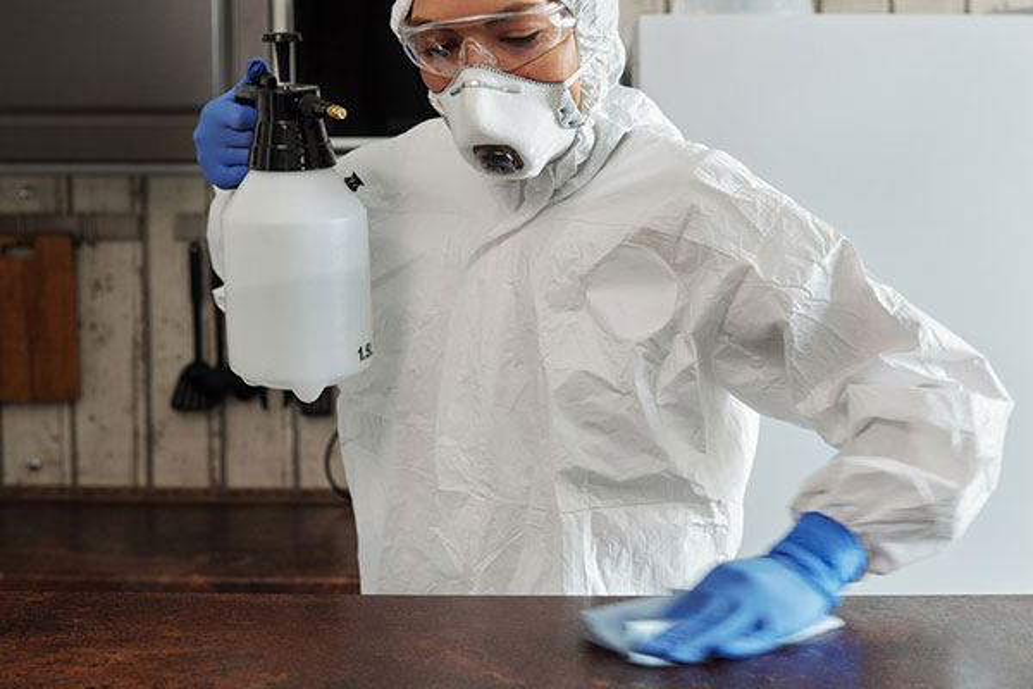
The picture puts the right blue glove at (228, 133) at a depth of 1.84m.
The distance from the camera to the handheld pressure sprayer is 1.68m.
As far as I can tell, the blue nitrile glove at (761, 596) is 1.47m from the camera.
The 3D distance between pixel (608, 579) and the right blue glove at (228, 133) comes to 0.53m.
